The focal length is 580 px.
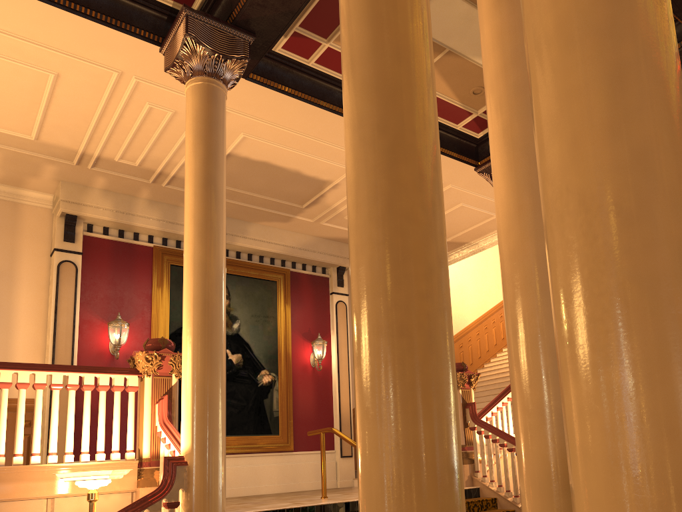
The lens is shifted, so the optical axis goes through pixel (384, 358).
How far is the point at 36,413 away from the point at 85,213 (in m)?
4.71

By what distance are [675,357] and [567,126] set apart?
1.90ft

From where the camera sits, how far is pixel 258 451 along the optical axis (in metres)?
10.1

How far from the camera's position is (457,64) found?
21.0 ft

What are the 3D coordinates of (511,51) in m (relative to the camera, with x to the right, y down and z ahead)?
(0.55, -1.39, 2.61)

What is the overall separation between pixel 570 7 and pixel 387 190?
0.76 meters

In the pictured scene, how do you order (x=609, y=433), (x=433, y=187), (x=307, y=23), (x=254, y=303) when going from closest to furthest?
(x=609, y=433) < (x=433, y=187) < (x=307, y=23) < (x=254, y=303)

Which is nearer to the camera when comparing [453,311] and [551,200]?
[551,200]

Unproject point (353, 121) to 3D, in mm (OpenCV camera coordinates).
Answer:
(-129, -838, 2040)

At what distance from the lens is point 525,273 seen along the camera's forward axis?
2.44 m

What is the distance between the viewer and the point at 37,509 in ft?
16.3

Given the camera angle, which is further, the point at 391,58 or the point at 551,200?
the point at 391,58

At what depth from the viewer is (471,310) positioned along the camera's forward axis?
1455cm

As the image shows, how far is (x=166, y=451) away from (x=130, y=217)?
521 centimetres

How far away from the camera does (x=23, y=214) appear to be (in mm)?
8709

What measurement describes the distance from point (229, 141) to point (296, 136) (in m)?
0.91

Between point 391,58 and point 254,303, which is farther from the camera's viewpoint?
point 254,303

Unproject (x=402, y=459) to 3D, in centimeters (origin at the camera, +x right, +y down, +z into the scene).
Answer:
(5, 30, 177)

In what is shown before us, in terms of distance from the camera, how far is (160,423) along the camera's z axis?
5493mm

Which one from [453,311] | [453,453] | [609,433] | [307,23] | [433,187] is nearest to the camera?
[609,433]

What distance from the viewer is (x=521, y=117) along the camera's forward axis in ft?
8.35

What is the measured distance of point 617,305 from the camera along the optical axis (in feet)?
3.96

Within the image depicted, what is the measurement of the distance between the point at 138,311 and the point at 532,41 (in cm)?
895
